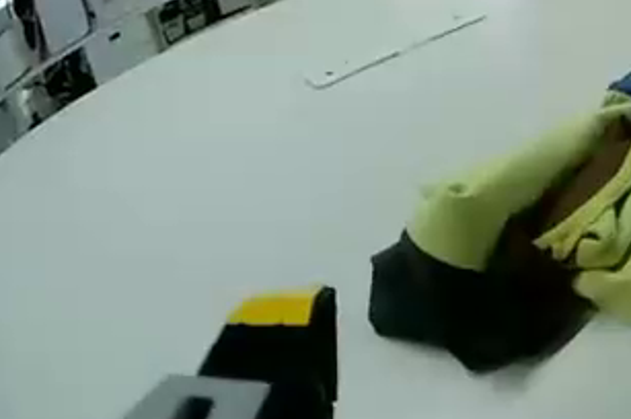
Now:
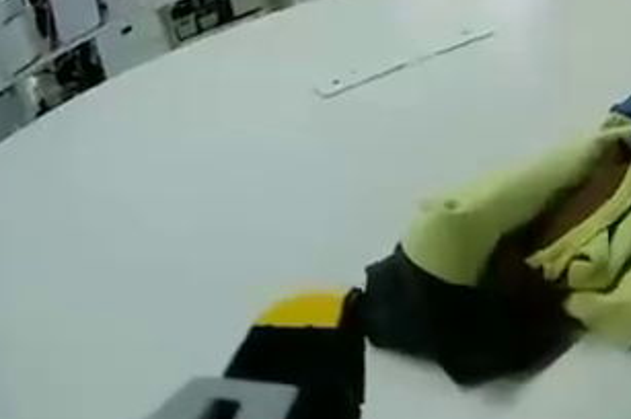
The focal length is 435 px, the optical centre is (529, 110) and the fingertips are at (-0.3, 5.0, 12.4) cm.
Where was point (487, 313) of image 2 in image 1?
[495, 297]
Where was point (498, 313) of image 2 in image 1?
[506, 296]
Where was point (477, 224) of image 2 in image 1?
[484, 207]
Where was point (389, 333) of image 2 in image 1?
[394, 321]
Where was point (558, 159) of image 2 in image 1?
[560, 138]
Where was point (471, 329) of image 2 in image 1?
[480, 314]
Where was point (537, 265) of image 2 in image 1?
[545, 246]
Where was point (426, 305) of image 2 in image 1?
[433, 290]
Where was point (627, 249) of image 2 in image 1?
out of view
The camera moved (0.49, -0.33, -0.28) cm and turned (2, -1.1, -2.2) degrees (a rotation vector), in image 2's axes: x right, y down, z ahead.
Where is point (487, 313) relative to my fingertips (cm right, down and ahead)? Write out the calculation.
In image 1: (495, 297)
Lens distortion: too large to triangulate
Depth by eye ≈ 21.2 cm
Right of the camera ≈ -2.2 cm
Down from the camera ≈ 10.8 cm
From the fingertips = (right, down, depth) - fingertips = (-2.2, 10.8, 21.2) - (-0.3, 5.0, 12.4) = (-1.9, 5.8, 8.8) cm
Between the fingers? no
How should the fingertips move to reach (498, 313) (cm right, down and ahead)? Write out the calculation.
In image 1: (506, 296)
Lens distortion: too large to triangulate
Depth by eye ≈ 21.4 cm
Right of the camera ≈ -1.7 cm
Down from the camera ≈ 10.9 cm
From the fingertips = (right, down, depth) - fingertips = (-1.7, 10.9, 21.4) - (-0.3, 5.0, 12.4) = (-1.4, 5.9, 9.0) cm
Between the fingers? no
